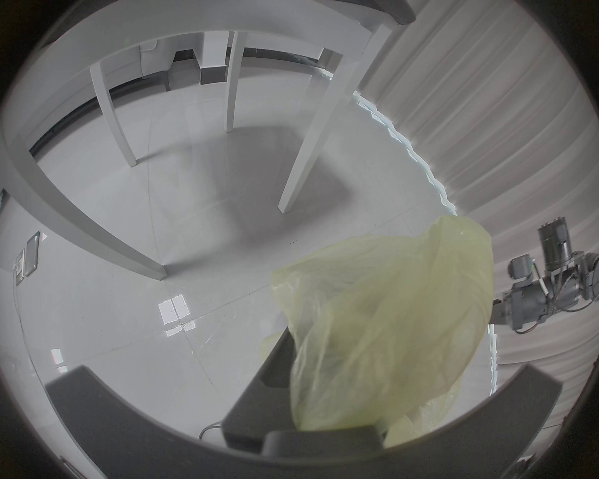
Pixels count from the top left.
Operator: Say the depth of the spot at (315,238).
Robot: The depth is 42.5 centimeters.
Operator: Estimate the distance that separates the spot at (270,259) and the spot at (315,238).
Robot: Roughly 13.5 centimeters in a straight line.
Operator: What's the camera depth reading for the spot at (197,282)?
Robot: About 29.7 centimeters.
